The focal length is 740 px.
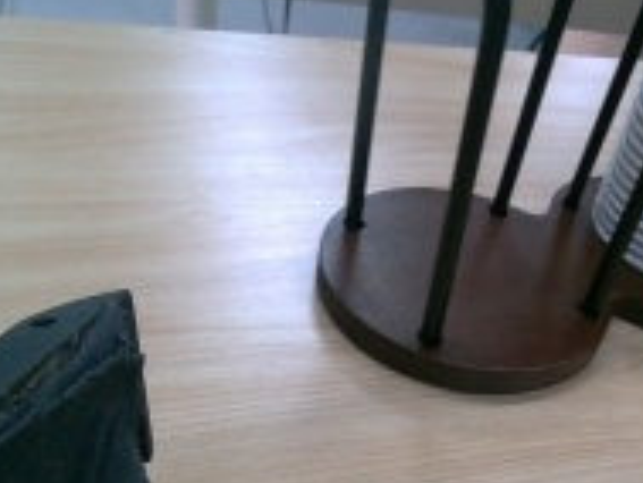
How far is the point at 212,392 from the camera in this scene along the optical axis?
0.713ft

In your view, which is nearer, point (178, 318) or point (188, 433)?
point (188, 433)

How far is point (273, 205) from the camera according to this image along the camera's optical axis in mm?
303

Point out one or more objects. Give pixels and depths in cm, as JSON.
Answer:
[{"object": "stand", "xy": [477, 297], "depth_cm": 25.0}]

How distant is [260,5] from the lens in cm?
157.1

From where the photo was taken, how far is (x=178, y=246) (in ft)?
0.900

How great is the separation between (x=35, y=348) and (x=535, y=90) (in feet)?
0.764

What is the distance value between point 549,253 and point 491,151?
107 millimetres

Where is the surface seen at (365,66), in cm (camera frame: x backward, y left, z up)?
(-24.5, -1.5, 5.6)

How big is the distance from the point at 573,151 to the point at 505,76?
96 mm

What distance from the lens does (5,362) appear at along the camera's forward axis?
0.074 meters

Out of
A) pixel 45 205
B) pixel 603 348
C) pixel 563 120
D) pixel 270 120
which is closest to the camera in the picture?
pixel 603 348

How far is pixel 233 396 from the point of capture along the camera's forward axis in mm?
217

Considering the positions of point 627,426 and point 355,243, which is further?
point 355,243

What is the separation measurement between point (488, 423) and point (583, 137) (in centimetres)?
23.9

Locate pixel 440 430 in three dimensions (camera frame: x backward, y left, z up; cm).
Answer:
(-21.4, -3.6, -5.6)

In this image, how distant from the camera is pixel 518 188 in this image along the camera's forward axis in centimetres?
34.4

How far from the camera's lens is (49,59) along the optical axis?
15.25 inches
